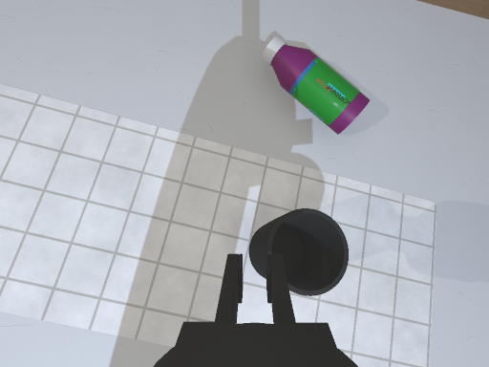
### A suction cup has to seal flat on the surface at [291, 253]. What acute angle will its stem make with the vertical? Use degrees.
0 deg

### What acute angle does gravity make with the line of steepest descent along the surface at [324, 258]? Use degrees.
1 deg

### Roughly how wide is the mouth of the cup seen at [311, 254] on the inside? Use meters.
0.057 m

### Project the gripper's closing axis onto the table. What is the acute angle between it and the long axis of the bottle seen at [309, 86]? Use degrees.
40 deg

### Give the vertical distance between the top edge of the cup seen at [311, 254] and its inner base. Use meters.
0.088 m

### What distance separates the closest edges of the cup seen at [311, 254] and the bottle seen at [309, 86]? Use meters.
0.116 m

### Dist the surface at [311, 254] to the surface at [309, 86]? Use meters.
0.176 m

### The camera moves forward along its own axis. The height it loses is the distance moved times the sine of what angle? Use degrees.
74 deg

